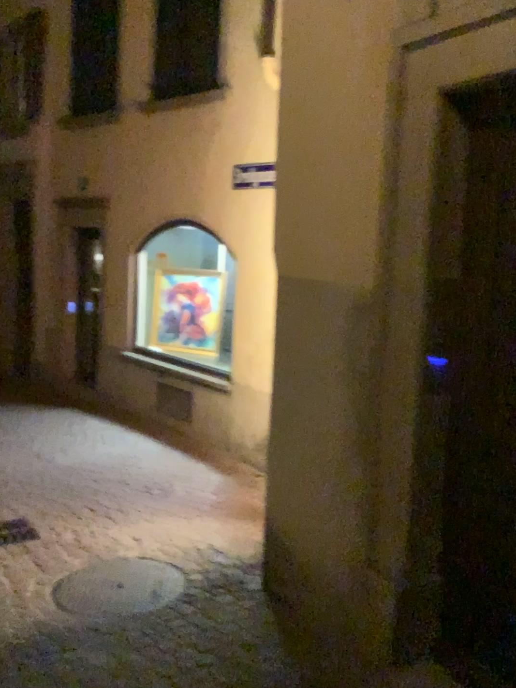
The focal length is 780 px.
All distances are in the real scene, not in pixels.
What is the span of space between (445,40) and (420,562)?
2.06 metres

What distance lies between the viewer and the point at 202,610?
3.94 meters

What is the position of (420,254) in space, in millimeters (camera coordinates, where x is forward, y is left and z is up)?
(3029, -630, 347)

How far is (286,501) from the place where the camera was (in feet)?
13.4

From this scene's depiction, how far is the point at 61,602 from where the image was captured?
158 inches

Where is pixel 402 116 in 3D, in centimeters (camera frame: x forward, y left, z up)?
(316, -59, 93)

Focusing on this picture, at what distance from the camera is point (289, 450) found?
4.01m

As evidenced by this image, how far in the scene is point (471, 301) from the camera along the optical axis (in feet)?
9.90

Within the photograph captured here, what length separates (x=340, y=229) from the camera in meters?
3.68

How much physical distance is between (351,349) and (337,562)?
1.01 meters

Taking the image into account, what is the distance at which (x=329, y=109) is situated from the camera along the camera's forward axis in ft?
12.1

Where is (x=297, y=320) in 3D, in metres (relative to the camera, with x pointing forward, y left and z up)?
(3.85, -0.19, 0.12)

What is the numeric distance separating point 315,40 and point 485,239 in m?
1.45

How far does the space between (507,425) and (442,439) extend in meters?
0.27

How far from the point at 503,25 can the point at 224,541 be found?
342cm

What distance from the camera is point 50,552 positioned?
4.71 metres

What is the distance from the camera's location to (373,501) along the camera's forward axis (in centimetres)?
334
